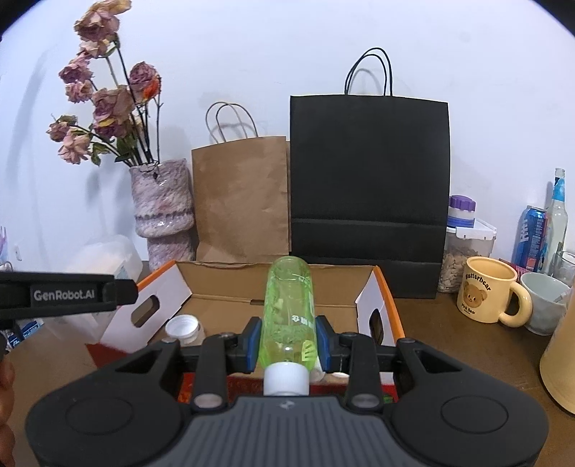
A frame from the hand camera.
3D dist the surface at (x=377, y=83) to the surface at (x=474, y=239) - 337 mm
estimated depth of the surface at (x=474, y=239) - 368 mm
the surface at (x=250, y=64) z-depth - 439 mm
